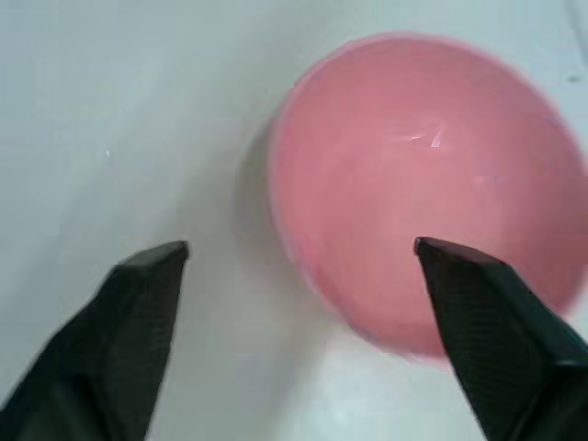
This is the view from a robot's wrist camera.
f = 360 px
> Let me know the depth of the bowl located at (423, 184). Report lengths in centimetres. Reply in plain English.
The bowl located at (423, 184) sits 18.3 cm from the camera.
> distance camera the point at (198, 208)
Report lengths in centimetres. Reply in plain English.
The distance from the camera to the point at (198, 208) is 16.3 cm.
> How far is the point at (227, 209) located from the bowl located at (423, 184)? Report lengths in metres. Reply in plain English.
Going straight from the point at (227, 209) to the bowl located at (423, 184) covers 0.098 m.
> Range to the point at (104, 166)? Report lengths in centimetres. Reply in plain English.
The distance from the camera to the point at (104, 166) is 16.7 cm.
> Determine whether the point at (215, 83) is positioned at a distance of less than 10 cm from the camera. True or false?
False.
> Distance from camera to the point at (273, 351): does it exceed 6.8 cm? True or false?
True.
